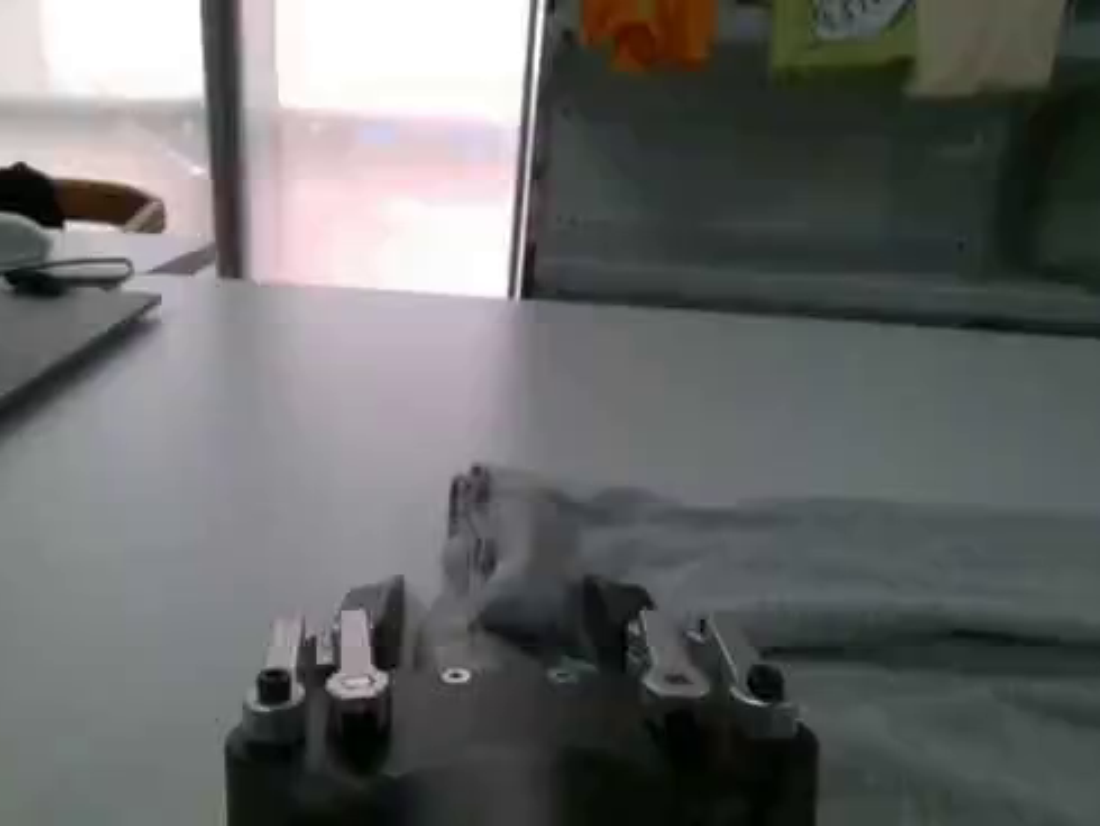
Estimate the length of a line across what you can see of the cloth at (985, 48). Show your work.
Physical size ≈ 18.6 cm
Edges: (917, 48), (1056, 48)
Size in pixels = 1056 − 917 = 139 px
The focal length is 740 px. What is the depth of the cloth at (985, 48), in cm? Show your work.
Distance from the camera = focal length × physical size ÷ size in pixels = 740 × 18.6 ÷ 139 = 99.0 cm
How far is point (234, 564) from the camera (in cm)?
24.5
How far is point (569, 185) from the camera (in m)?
1.454
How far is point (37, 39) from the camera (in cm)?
168.9
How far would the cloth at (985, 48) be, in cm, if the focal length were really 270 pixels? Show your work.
Distance from the camera = focal length × physical size ÷ size in pixels = 270 × 18.6 ÷ 139 = 36.1 cm
